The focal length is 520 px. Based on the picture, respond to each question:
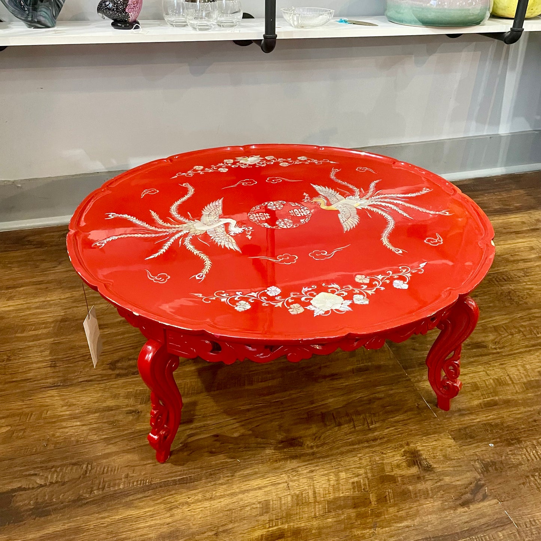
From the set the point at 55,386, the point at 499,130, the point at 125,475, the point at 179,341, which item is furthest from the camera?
the point at 499,130

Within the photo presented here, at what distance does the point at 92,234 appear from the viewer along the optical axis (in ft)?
4.03

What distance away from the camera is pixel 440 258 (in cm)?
115

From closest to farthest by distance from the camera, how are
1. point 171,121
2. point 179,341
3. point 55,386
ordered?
point 179,341 → point 55,386 → point 171,121

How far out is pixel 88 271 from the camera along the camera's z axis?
1.10 m

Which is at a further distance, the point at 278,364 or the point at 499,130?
the point at 499,130

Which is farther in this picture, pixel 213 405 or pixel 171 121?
pixel 171 121

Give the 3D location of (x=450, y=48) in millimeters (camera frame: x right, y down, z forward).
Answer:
(773, -953, 2236)

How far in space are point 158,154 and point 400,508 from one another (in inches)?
63.0

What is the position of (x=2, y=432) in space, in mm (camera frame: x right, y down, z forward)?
(-658, 398, 1279)

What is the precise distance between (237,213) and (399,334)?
54cm

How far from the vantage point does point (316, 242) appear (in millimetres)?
1224

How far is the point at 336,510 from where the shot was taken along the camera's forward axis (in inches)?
44.2

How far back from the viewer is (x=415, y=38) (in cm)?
216

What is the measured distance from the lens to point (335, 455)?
1.24m

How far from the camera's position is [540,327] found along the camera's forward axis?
1659 millimetres

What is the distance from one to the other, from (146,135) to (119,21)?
478 mm

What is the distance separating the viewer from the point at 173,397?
114cm

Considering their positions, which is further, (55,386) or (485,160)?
(485,160)

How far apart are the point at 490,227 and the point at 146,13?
4.59 ft

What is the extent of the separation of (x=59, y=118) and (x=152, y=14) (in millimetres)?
513

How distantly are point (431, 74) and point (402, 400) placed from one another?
1.52 m

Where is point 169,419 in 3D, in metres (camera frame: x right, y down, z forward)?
(-0.23, 0.34, 1.18)
